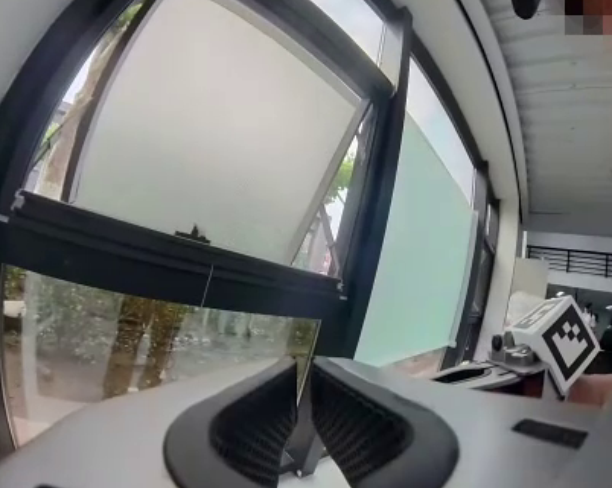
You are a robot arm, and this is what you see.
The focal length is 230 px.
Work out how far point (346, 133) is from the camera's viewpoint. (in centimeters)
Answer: 86.1
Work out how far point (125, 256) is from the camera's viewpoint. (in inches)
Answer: 13.3
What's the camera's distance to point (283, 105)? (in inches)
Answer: 28.0
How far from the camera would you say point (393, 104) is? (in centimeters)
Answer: 76.4
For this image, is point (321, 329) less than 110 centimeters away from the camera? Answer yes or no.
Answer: yes
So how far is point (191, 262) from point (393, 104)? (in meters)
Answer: 0.866
